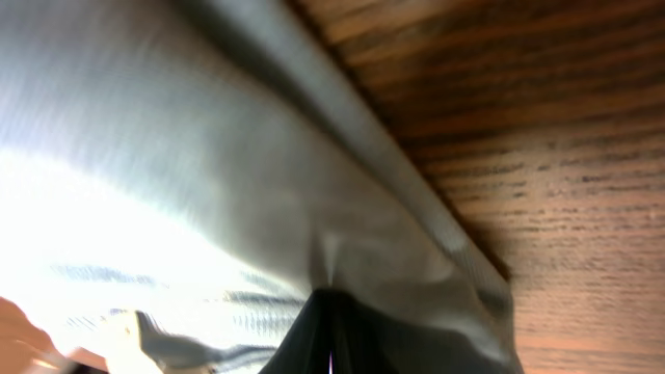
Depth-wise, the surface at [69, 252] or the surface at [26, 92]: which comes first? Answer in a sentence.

The surface at [26, 92] is nearer.

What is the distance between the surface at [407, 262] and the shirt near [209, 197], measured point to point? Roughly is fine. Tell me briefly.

5 cm

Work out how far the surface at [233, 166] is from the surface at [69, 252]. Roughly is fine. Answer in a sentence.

I'd say 8 cm.

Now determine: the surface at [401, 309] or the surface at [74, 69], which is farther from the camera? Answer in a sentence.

I think the surface at [401, 309].

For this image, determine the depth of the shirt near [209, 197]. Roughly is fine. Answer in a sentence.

Its depth is about 7 cm.

